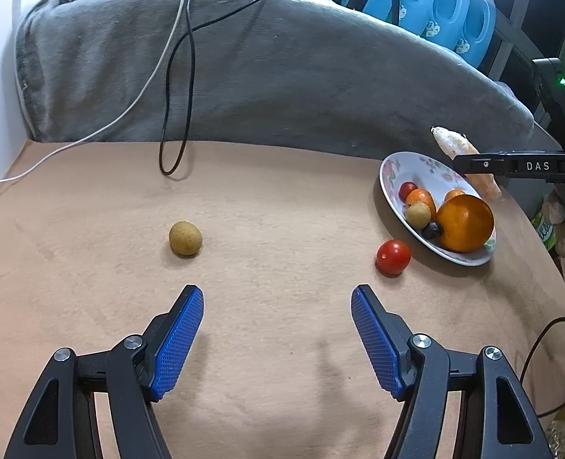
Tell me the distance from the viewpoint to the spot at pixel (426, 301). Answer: Around 21.1 centimetres.
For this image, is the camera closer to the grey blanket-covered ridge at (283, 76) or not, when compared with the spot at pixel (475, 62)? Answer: yes
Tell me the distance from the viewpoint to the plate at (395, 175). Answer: Roughly 29.9 centimetres from the viewpoint.
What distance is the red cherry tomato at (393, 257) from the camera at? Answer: The red cherry tomato at (393, 257) sits about 21.3 centimetres away.
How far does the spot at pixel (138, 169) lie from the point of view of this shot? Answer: Its depth is about 24.6 centimetres.
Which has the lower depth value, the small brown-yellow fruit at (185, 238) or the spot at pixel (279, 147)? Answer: Pretty sure it's the small brown-yellow fruit at (185, 238).
